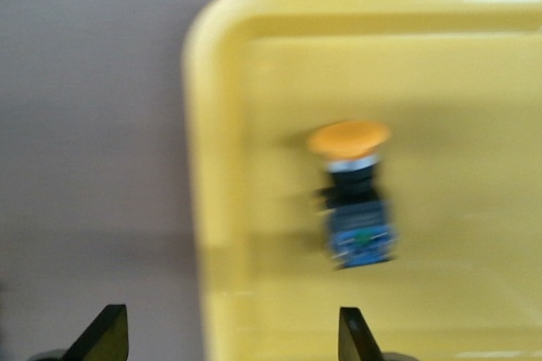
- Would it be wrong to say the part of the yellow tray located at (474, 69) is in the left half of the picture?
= yes
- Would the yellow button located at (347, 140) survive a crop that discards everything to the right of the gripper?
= no
